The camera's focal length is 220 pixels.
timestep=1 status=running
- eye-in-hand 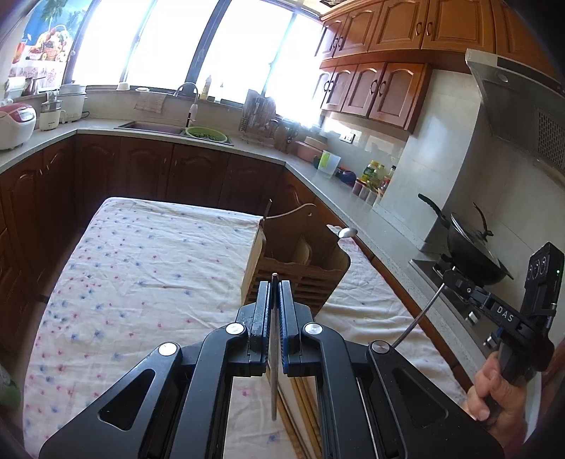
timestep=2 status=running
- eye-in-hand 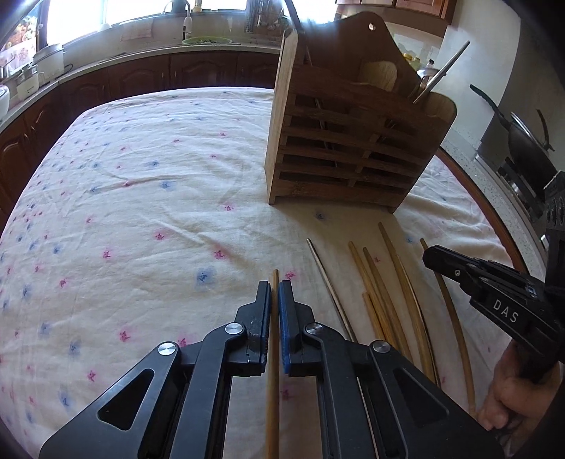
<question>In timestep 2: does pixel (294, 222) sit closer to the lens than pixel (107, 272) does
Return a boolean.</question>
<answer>false</answer>
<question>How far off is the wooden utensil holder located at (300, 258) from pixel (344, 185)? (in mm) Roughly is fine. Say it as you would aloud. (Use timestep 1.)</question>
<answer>one thousand one hundred eighty-five millimetres</answer>
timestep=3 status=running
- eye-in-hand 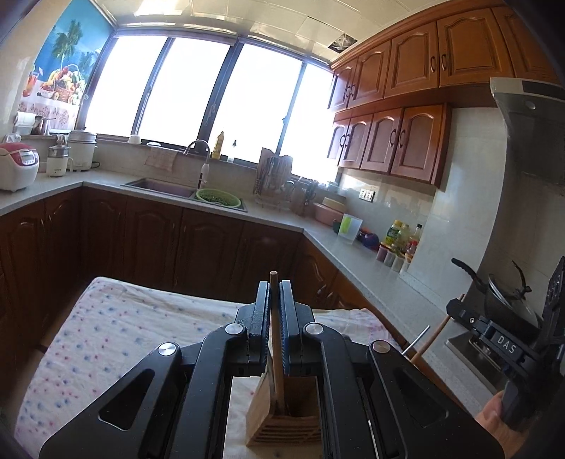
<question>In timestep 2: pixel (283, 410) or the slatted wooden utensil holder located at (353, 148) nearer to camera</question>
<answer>pixel (283, 410)</answer>
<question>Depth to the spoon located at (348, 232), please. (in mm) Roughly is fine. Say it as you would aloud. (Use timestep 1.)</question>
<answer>three hundred sixty-five millimetres</answer>
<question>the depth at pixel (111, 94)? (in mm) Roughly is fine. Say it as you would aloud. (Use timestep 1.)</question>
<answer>one thousand one hundred forty-four millimetres</answer>
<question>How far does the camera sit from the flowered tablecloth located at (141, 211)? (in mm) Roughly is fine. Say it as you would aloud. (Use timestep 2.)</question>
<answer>one hundred fifty-six millimetres</answer>
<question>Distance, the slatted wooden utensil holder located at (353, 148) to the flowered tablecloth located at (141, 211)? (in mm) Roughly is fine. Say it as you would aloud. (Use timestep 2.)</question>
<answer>one hundred seventy-five millimetres</answer>
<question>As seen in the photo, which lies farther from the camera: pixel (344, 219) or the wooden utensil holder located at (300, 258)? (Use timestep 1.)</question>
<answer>pixel (344, 219)</answer>
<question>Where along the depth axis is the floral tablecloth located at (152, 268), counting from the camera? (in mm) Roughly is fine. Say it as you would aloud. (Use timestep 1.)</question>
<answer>three hundred forty-eight millimetres</answer>
